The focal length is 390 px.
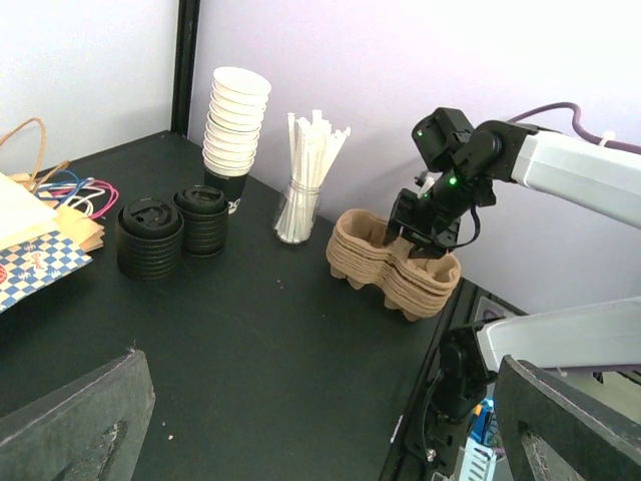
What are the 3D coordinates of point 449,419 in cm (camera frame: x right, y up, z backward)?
(17.0, -23.7, -52.3)

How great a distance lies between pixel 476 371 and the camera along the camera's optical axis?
47.1 cm

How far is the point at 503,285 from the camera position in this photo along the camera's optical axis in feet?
2.557

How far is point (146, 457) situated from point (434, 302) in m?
0.434

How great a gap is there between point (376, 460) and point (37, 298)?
476 millimetres

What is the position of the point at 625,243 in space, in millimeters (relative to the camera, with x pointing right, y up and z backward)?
(509, 0, -652)

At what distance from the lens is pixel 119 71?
74.0cm

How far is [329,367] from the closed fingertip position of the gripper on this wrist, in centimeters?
48.1

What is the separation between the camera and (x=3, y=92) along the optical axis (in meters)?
0.585

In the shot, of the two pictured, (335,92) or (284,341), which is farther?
(335,92)

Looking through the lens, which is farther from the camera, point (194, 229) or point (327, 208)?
point (327, 208)

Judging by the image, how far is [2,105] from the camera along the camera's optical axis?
0.592 m

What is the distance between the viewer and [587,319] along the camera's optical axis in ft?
1.194

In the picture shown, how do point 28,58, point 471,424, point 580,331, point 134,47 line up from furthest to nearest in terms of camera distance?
point 134,47 → point 28,58 → point 471,424 → point 580,331

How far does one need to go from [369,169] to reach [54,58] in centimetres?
57.2

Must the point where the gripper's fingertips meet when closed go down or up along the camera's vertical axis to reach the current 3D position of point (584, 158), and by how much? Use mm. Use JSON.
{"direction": "up", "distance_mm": 110}

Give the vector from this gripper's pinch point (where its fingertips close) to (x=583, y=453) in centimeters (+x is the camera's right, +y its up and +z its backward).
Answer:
(4.2, -0.2, 3.2)

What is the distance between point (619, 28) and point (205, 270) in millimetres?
692

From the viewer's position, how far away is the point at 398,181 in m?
0.779

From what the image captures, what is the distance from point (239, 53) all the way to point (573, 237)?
730 mm

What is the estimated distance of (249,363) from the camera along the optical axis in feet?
1.717

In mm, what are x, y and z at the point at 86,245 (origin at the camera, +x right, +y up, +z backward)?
(-342, -3, -565)

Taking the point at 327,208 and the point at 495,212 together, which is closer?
the point at 495,212

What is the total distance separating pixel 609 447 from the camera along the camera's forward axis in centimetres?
5.8

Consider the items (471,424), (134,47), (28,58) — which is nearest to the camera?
(471,424)

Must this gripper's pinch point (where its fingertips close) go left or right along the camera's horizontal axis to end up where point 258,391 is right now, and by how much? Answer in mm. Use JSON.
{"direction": "left", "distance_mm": 81}

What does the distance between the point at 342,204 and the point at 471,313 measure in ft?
1.125
